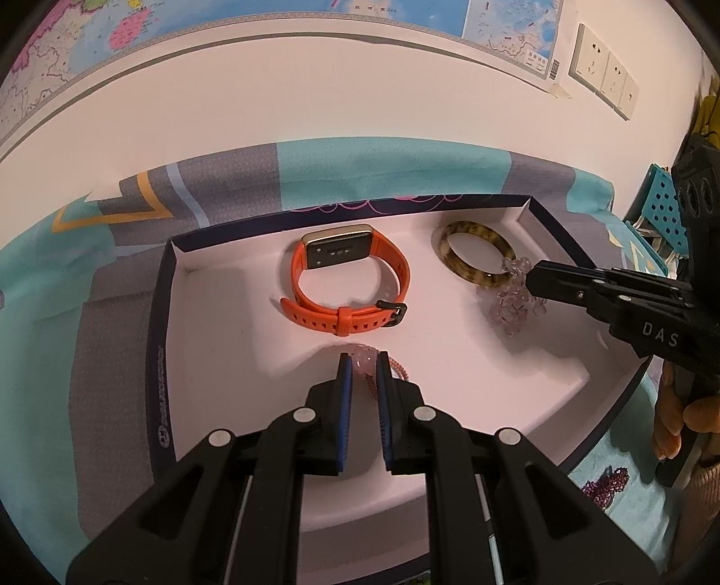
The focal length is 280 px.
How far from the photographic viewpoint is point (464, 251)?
0.642ft

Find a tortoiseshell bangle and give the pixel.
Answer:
(477, 259)

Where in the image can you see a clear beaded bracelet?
(513,302)

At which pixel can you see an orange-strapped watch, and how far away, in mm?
(347, 279), 166 mm

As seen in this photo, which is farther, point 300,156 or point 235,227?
point 300,156

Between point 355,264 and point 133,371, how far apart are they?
0.498 ft

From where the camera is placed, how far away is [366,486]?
0.097 m

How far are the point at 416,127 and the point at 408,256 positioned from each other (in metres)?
0.139

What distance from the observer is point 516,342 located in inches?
5.94

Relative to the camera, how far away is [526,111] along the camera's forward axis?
0.232 meters

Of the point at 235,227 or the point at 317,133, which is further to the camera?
the point at 317,133

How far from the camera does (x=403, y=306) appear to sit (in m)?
0.136

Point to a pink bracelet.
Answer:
(362, 358)

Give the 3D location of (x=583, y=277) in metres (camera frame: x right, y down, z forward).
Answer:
(0.126, -0.007, 0.119)

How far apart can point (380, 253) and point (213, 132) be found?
0.544ft

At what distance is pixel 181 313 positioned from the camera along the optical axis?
13.3 cm

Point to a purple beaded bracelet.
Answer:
(605, 484)

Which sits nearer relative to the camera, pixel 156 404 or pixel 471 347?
pixel 156 404

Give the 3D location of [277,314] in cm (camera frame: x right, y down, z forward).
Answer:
(-4.6, 1.3, 14.5)

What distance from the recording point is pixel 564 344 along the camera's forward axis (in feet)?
0.502

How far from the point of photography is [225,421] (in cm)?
10.6

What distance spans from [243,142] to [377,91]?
119mm
